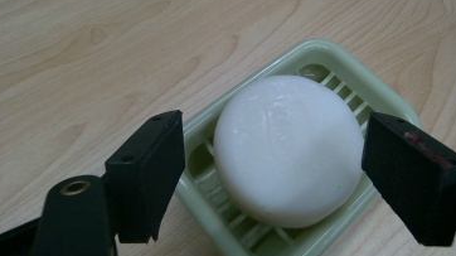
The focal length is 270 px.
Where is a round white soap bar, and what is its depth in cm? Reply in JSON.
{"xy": [289, 139], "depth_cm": 11.2}
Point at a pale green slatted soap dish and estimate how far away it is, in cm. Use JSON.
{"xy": [251, 242], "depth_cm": 12.0}
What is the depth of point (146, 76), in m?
0.180
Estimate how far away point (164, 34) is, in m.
0.196
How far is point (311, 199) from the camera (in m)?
0.106
